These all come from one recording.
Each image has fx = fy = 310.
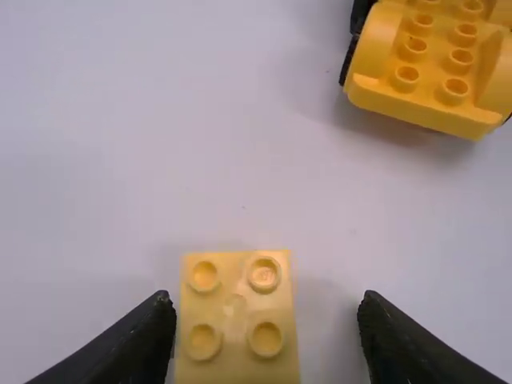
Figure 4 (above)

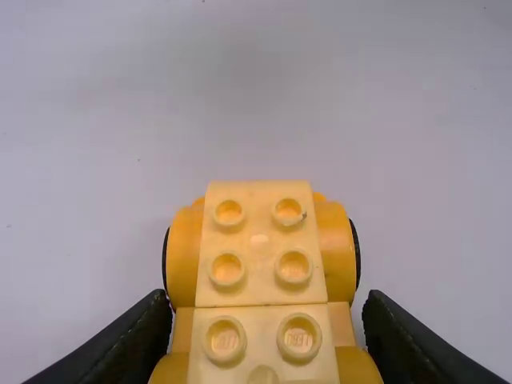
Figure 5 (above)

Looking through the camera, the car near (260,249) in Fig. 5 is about 8.5 cm away.
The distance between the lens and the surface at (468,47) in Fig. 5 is 21.0 cm.
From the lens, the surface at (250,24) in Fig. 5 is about 23.9 cm away.
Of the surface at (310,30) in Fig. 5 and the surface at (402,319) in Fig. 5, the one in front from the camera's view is the surface at (402,319) in Fig. 5.
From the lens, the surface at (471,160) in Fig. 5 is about 15.1 cm away.
